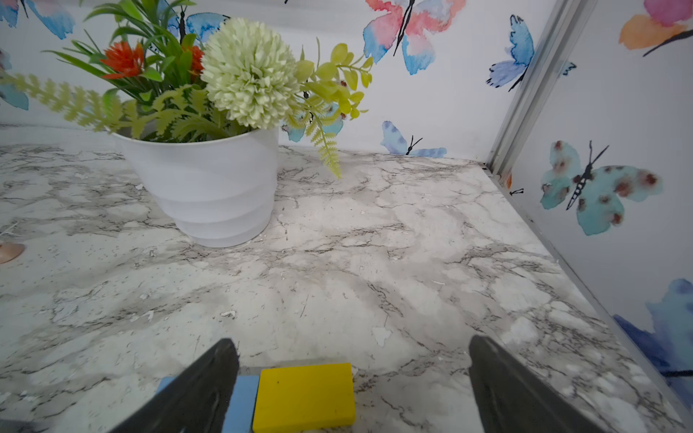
Q: Determine if the end effector, advanced 0.01 m along its pointing direction, would still be short of the yellow block at [303, 397].
A: yes
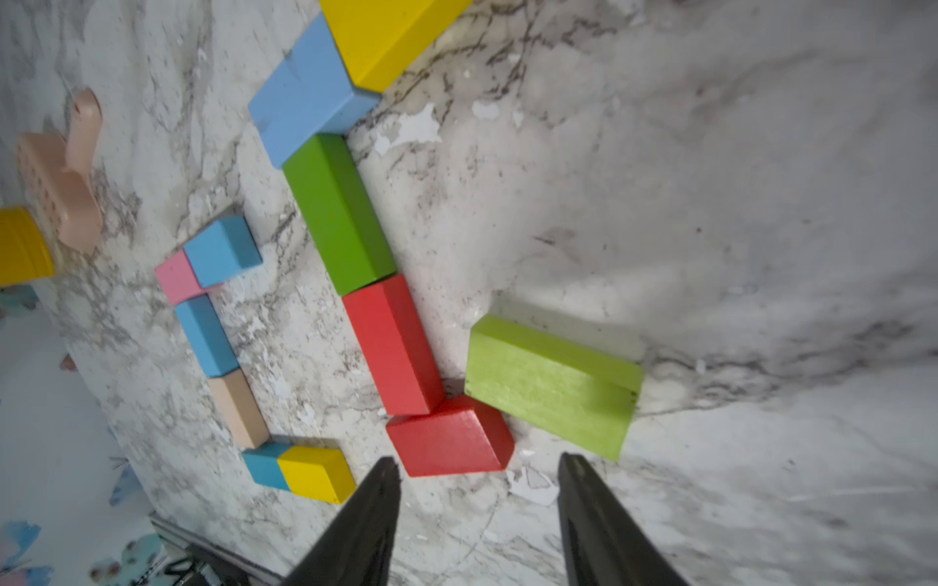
Q: Determine if the end effector, advanced 0.061 m along its pointing direction, would still be short of the light green block at [550, 385].
A: no
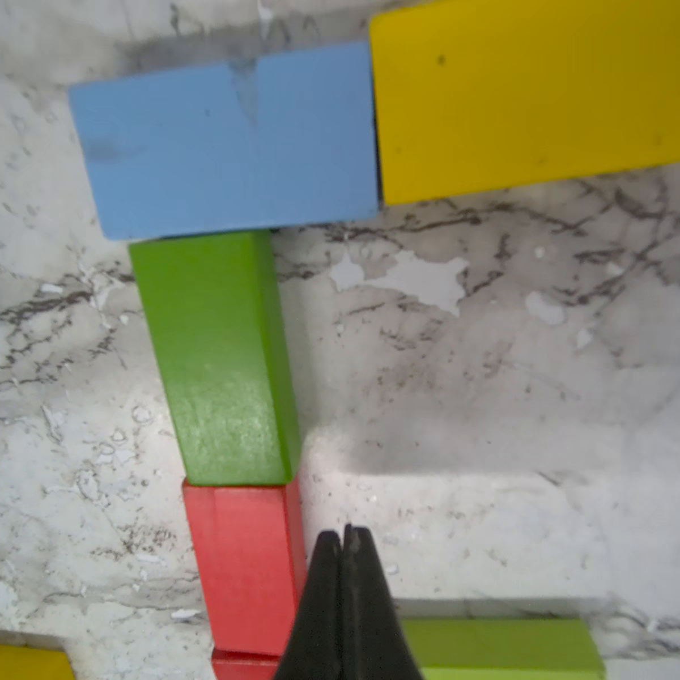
Q: Determine if the end effector, advanced 0.03 m along its pointing direction, would still be short of the green block at [220, 358].
A: no
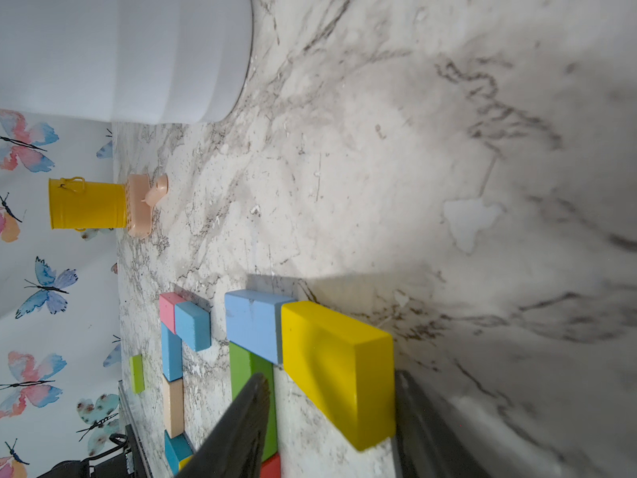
Q: Determine if the end effector, advanced 0.03 m along its pointing direction, would still be short of the light blue block at [253, 322].
A: yes
